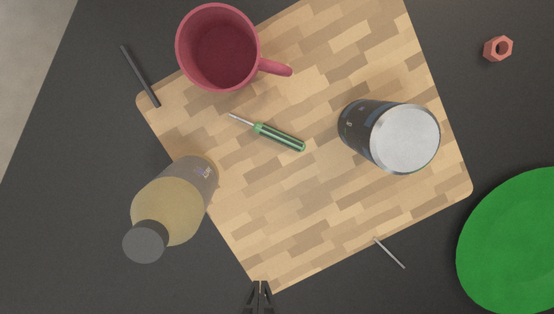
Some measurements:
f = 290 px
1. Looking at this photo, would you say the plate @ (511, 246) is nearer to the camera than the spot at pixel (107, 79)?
nope
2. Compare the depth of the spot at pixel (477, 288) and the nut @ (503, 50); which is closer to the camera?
the nut @ (503, 50)
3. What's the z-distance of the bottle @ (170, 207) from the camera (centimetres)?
23.8 cm
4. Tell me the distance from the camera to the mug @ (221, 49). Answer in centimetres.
33.9 cm
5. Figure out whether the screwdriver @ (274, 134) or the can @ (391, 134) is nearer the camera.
the can
